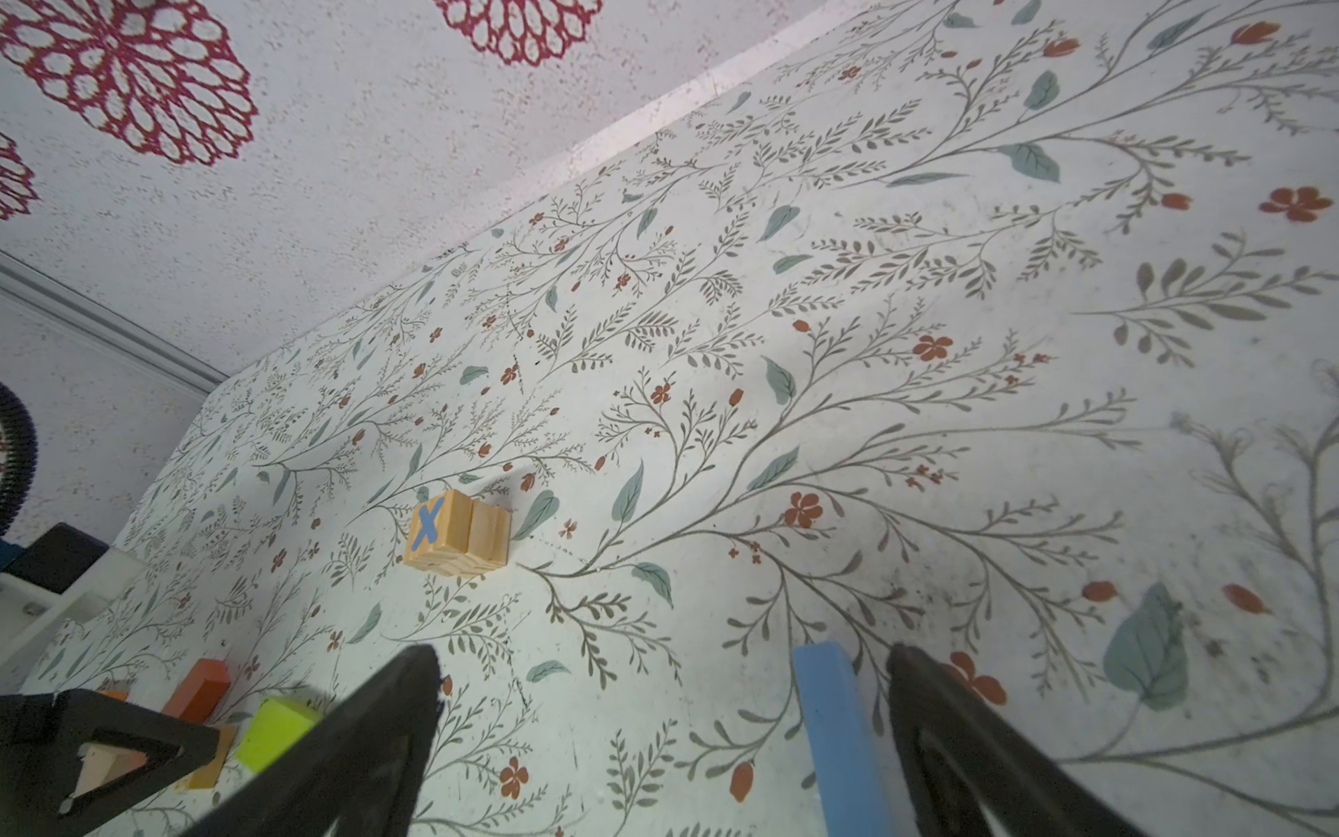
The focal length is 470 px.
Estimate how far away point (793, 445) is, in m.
0.217
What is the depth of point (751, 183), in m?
0.335
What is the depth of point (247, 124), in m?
0.479
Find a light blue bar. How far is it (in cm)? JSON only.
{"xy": [867, 800], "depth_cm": 12.4}
